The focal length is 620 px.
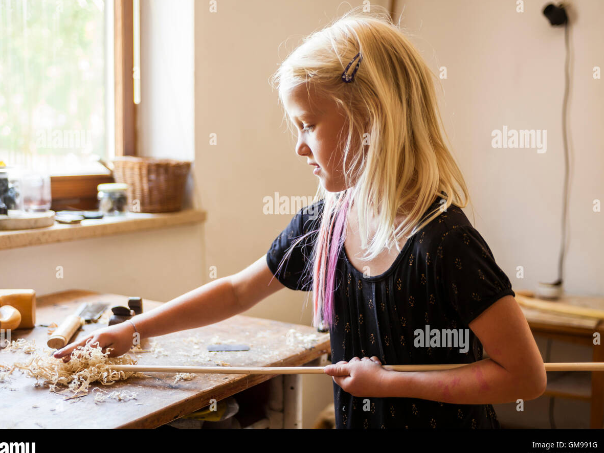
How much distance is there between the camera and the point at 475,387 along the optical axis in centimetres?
95

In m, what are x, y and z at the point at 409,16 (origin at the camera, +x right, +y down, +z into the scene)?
(0.50, -0.97, 2.87)

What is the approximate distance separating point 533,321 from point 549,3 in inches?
50.8

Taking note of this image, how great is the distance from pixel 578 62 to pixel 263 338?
1847mm

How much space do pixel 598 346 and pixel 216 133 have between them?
148 centimetres

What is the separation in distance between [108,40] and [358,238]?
1.37 m

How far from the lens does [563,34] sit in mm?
2478

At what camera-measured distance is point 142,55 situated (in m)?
2.14

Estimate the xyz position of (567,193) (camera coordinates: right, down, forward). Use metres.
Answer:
(1.07, -0.13, 2.52)

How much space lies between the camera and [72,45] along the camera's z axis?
1.96m

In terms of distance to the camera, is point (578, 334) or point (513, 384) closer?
point (513, 384)

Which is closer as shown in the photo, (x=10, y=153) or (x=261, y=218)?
(x=10, y=153)

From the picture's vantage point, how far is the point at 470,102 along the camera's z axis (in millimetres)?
2719

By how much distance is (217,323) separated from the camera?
144cm

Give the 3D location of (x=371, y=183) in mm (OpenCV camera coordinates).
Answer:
(115, -71, 1032)

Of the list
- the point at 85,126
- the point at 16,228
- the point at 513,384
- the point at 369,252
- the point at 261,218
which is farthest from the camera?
the point at 261,218

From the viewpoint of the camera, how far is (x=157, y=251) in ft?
6.62

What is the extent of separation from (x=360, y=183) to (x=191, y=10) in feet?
4.05

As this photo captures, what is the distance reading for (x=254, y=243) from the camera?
7.77ft

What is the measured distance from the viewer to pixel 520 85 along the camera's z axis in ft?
8.51

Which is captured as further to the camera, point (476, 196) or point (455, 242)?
point (476, 196)

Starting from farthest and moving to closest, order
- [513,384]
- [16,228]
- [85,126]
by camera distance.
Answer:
[85,126] → [16,228] → [513,384]

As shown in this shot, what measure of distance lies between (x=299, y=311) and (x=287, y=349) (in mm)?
1388
